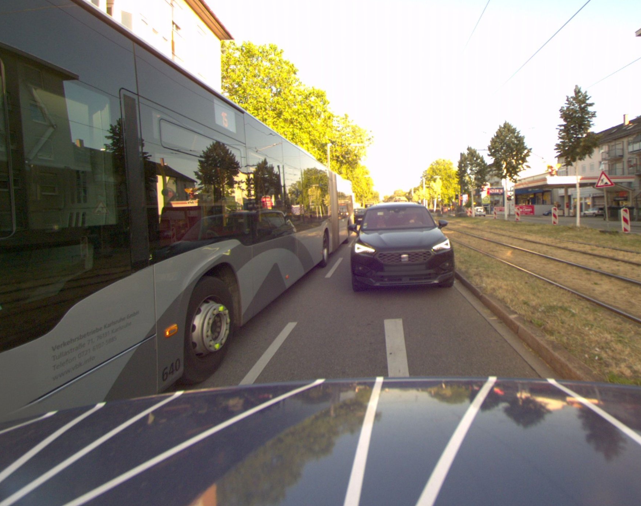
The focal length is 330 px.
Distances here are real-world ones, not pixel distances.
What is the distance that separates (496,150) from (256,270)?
25.6 meters

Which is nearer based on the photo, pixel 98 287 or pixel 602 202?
pixel 98 287

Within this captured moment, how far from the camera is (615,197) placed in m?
42.5

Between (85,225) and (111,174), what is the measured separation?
397 millimetres

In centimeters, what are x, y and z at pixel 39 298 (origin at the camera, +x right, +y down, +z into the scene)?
(-142, 21, 209)

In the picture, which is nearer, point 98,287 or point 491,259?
point 98,287

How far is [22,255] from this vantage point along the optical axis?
1.96 metres

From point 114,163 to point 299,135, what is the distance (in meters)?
29.4

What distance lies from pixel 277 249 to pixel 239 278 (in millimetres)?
1175

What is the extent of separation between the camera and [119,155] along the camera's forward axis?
7.57ft

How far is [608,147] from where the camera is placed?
142 feet

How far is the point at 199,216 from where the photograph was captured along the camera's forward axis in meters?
6.21

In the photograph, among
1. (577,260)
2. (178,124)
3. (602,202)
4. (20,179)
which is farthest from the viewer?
(602,202)

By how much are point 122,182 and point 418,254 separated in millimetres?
4252

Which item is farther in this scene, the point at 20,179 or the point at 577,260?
the point at 577,260

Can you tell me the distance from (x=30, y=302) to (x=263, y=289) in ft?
9.09

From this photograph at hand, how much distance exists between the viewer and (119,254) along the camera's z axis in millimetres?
2387

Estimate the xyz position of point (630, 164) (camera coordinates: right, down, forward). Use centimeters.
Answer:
(4227, -1166, 3722)

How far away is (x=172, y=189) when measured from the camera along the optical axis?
704cm

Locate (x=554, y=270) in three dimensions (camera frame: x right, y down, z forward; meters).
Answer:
(5.65, 0.45, 7.21)

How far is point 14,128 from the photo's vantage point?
6.06 ft

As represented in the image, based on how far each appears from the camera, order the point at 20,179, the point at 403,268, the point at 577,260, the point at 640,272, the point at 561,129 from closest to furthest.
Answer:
the point at 20,179 < the point at 403,268 < the point at 640,272 < the point at 577,260 < the point at 561,129

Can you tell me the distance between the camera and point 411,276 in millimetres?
5392
